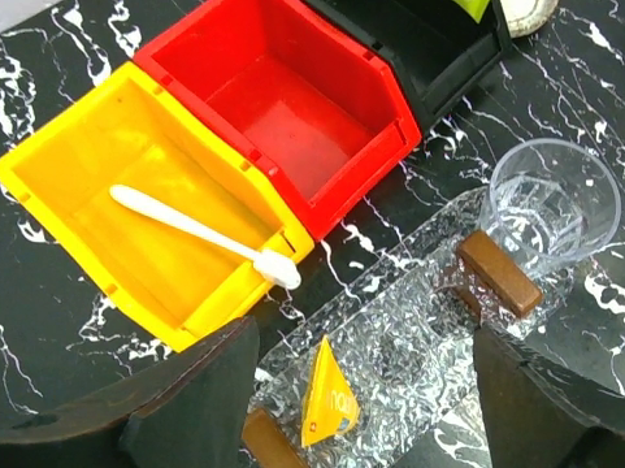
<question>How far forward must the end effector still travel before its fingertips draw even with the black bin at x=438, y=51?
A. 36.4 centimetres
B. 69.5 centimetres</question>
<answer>A</answer>
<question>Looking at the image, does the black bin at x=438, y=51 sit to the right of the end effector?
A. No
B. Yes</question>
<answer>B</answer>
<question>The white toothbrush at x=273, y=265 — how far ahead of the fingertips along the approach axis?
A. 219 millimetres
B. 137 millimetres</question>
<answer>B</answer>
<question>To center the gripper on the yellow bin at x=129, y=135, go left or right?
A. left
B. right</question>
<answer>A</answer>
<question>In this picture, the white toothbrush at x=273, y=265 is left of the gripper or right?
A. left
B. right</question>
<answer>A</answer>
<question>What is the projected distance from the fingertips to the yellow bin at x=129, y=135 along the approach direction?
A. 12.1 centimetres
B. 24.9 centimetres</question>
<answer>B</answer>
